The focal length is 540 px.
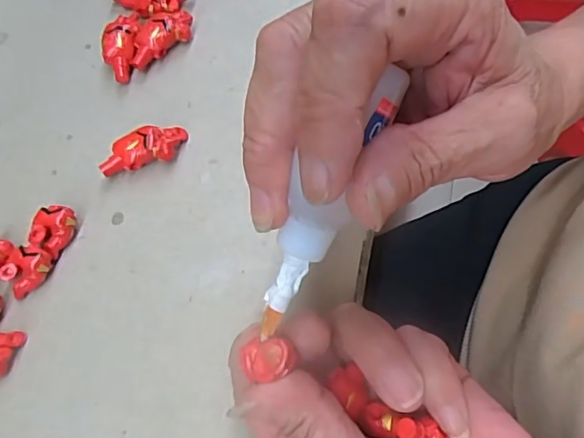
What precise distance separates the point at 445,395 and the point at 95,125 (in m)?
0.209

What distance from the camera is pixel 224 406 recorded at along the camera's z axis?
22.7 cm

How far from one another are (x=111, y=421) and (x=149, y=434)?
0.055 feet

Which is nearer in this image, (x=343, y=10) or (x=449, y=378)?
(x=343, y=10)

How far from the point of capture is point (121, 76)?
0.918 feet

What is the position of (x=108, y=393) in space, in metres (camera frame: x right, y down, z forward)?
(-0.076, 0.072, 0.232)

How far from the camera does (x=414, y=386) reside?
0.590 feet

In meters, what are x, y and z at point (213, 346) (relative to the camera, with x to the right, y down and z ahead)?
(-0.033, 0.055, 0.235)

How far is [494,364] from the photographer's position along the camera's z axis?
0.298 metres

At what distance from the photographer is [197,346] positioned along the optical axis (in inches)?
9.31

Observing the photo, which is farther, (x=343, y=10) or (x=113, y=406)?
(x=113, y=406)

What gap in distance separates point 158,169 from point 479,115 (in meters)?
0.168

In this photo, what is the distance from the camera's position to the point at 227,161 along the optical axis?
266 millimetres

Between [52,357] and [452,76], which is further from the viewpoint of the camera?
[52,357]

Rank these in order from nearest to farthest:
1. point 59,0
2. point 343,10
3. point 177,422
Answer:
point 343,10
point 177,422
point 59,0

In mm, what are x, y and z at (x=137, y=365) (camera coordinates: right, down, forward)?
(-66, 62, 236)

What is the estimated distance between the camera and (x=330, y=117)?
0.126m

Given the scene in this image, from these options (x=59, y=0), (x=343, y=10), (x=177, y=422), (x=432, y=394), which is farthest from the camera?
(x=59, y=0)

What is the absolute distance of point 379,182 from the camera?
0.464 feet

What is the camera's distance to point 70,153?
10.79 inches

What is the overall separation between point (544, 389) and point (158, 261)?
18.8cm

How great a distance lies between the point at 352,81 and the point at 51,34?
24.1 centimetres

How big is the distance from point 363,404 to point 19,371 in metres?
0.147
